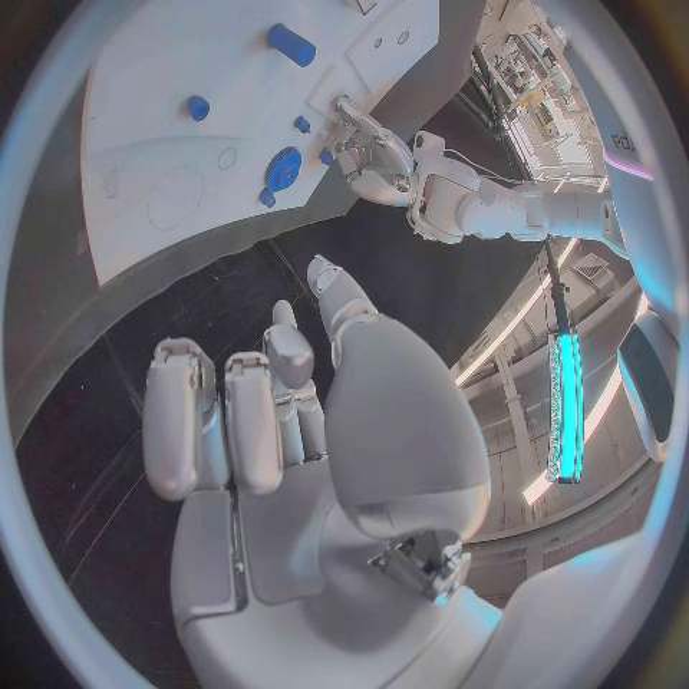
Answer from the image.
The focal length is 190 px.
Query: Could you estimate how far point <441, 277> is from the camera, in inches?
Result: 39.3 in
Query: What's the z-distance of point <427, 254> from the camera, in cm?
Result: 95.5 cm
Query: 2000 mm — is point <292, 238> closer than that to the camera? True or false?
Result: true
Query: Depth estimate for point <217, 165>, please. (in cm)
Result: 14.5 cm
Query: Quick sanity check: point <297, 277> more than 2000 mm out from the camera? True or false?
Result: false
